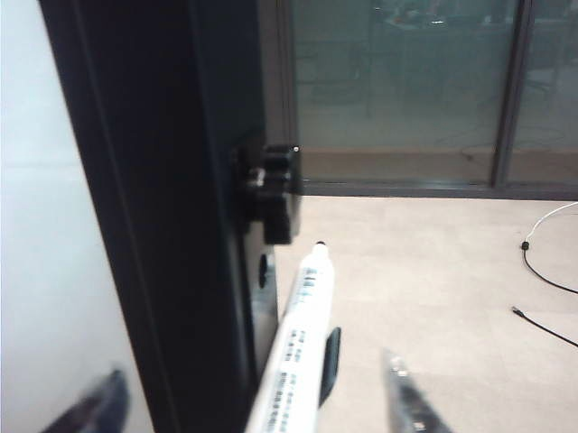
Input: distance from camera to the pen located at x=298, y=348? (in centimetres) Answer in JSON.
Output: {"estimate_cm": 10.7}
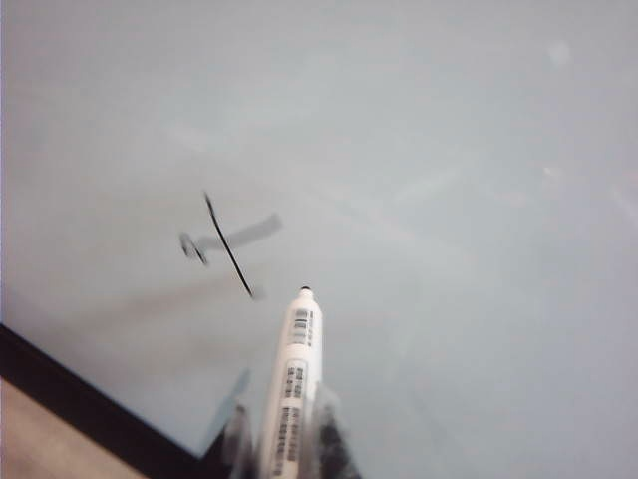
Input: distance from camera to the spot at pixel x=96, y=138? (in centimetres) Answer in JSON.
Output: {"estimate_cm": 31.8}
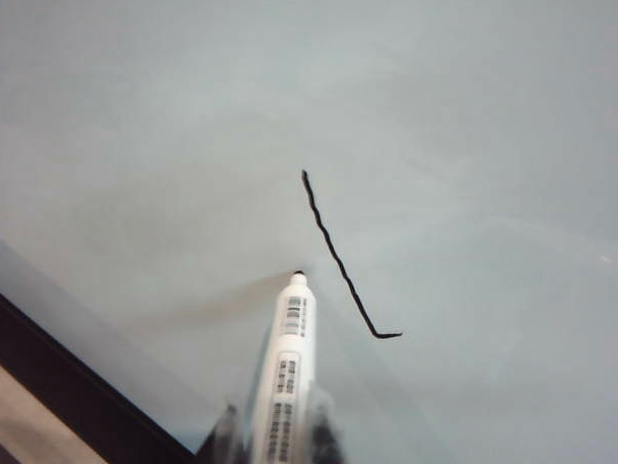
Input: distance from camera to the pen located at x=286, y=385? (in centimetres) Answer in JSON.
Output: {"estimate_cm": 10.7}
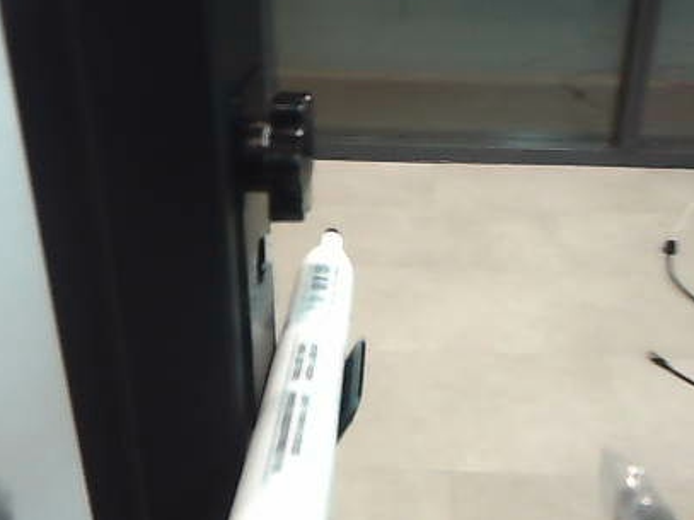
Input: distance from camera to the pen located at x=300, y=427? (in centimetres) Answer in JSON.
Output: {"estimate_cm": 13.6}
